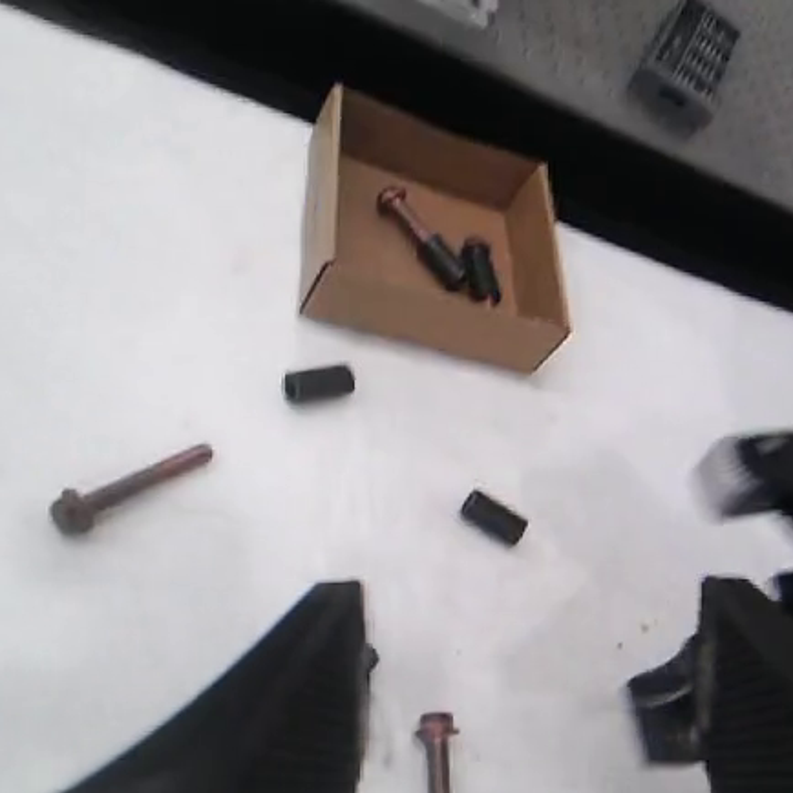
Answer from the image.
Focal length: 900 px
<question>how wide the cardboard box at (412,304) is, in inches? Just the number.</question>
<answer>6.1</answer>
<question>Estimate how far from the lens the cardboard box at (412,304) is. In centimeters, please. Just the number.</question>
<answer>49.0</answer>
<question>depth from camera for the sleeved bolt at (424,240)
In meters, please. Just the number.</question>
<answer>0.558</answer>
